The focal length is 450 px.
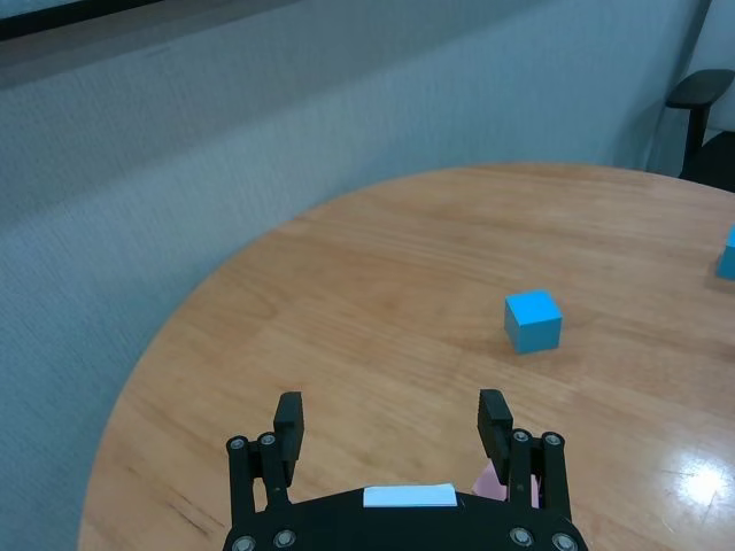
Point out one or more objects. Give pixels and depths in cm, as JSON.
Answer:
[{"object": "pink block", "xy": [488, 486], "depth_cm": 22.4}]

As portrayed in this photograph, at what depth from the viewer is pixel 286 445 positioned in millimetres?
147

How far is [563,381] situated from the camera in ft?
0.98

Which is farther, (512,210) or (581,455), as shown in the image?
(512,210)

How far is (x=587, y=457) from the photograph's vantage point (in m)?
0.26

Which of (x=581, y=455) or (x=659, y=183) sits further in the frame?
(x=659, y=183)

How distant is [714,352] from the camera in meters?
0.29

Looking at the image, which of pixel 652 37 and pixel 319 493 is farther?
pixel 652 37

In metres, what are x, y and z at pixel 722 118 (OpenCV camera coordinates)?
(0.904, -0.404, 1.119)

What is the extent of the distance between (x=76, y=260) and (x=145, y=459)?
198 mm

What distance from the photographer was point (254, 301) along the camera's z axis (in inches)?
16.69

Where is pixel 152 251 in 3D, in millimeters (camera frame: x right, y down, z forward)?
(-206, -28, 439)

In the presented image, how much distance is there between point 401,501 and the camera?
0.10 meters

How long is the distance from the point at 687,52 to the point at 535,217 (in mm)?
1087

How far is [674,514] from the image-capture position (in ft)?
0.74

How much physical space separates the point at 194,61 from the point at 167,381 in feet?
0.92

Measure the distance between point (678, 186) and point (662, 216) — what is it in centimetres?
5.9

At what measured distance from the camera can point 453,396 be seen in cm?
30.4
